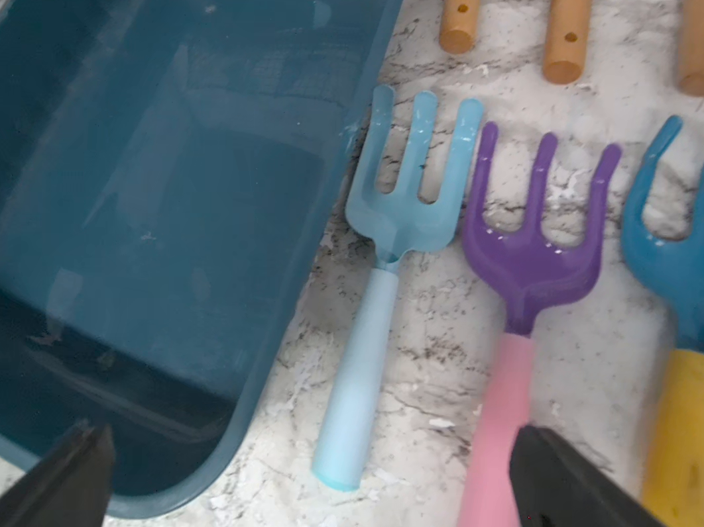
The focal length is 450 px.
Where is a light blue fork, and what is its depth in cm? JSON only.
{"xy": [409, 226], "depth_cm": 25.8}
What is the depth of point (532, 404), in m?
0.23
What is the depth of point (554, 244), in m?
0.24
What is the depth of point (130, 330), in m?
0.28
